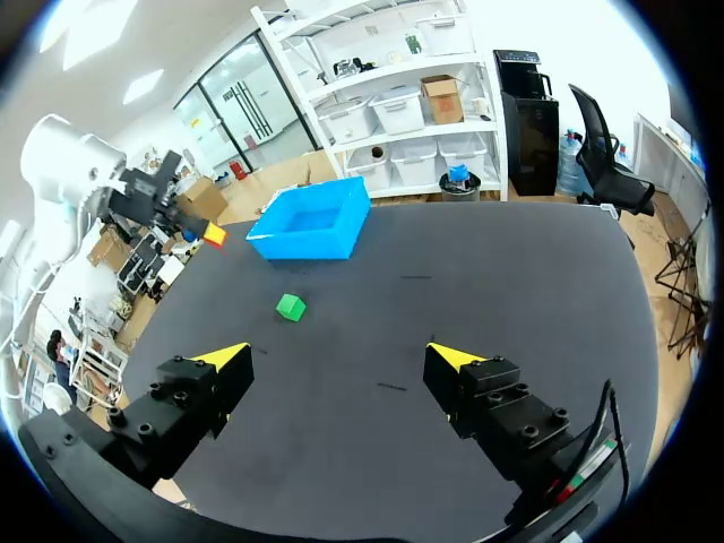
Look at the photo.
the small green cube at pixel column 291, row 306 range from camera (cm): 35.6
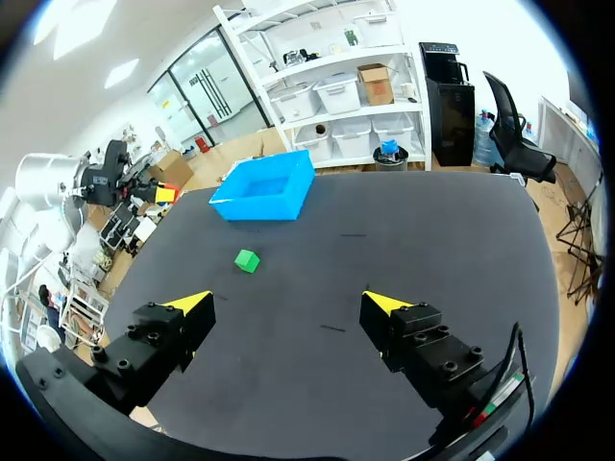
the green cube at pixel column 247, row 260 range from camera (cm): 35.5
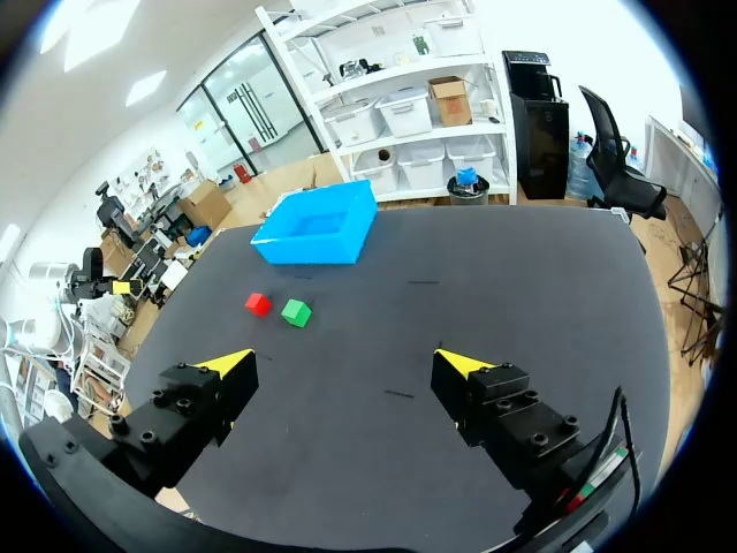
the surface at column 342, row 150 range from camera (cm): 143.3
